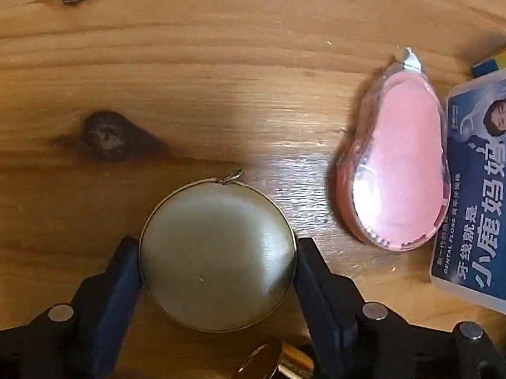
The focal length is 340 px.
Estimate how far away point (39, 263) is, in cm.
11.0
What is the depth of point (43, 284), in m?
0.11
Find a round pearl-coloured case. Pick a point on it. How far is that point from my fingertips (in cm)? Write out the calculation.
Where the fingertips would meet: pixel (214, 248), depth ≈ 13.1 cm
Round pearl-coloured case: pixel (217, 268), depth ≈ 10.1 cm
Forward = object depth - fingertip depth = 10.1 - 13.1 = -3.0 cm
Right of the fingertips ≈ 0.1 cm
Down from the fingertips ≈ -0.1 cm
Total distance = √(forward² + right² + down²) = √((-3.0)² + 0.1² + (-0.1)²) = 3.0 cm
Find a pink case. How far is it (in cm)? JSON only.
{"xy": [395, 177], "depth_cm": 9.8}
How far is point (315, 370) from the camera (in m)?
0.09
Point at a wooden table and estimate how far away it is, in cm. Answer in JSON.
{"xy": [159, 10], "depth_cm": 11.7}
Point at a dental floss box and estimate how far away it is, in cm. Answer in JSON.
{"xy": [503, 188], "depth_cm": 8.0}
